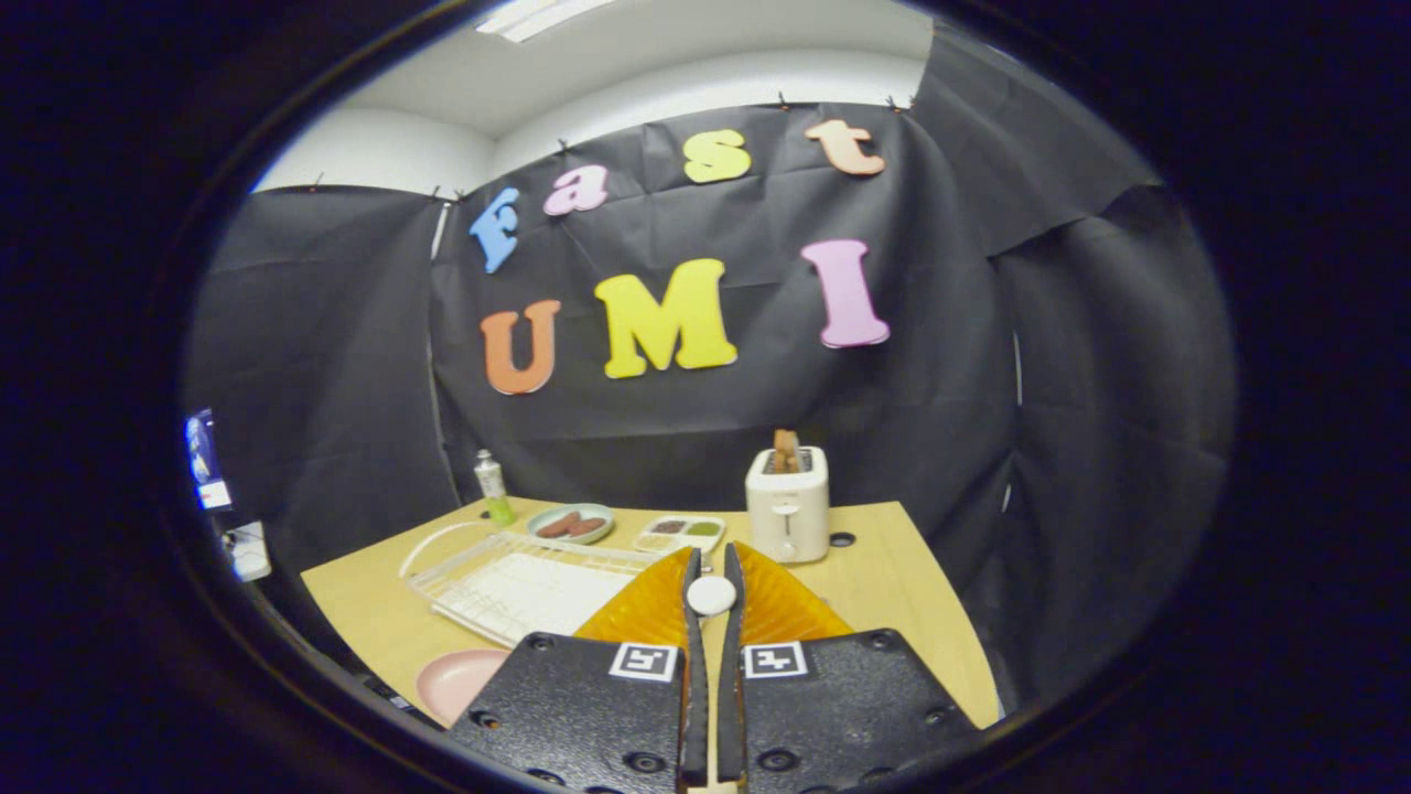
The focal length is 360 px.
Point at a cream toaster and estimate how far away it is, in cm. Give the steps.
Position in the image: (786, 497)
Endpoints: (747, 507), (828, 503)
Apparent span = √((828 - 747)² + (507 - 503)²) = 81 px
Physical span ≈ 12.2 cm
Depth = focal length × physical span / apparent span = 360 × 12.2 / 81 = 54.2 cm
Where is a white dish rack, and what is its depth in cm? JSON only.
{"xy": [521, 586], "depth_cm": 43.0}
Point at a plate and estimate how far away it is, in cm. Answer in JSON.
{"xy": [590, 511], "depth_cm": 77.5}
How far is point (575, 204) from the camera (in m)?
0.845
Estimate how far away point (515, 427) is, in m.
0.965
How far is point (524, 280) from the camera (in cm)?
90.6
